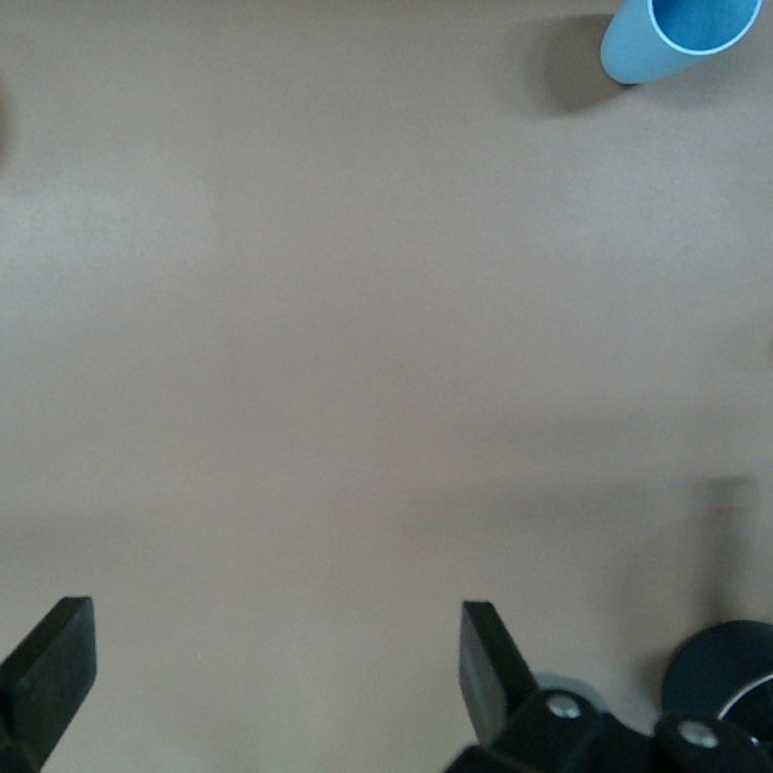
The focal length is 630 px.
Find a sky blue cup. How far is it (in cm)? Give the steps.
Pixel: (654, 39)
Opposite edges: (603, 41), (735, 41)
Apparent size = 735 - 603 = 132 px
True size ≈ 9.9 cm
Distance from the camera = focal length × true size / apparent size = 630 × 9.9 / 132 = 47.2 cm
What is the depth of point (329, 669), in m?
0.62
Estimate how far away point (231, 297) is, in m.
0.56
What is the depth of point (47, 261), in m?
0.55
